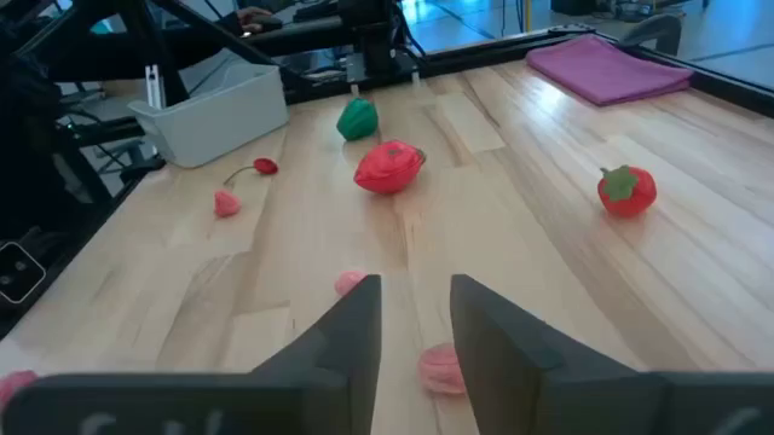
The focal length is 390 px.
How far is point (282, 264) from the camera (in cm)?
33.5
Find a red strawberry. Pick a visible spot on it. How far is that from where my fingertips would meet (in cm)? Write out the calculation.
Where the fingertips would meet: pixel (422, 286), depth: about 10.9 cm
Red strawberry: pixel (627, 185), depth: about 28.8 cm
Ahead = object depth - fingertip depth = 28.8 - 10.9 = 17.9 cm
Right of the fingertips: about 16.9 cm
Down from the fingertips: about -4.4 cm
Distance = sqrt(ahead^2 + right^2 + down^2) = sqrt(17.9^2 + 16.9^2 + (-4.4)^2) = 25.0 cm
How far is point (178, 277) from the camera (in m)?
0.346
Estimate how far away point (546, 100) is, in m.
0.522
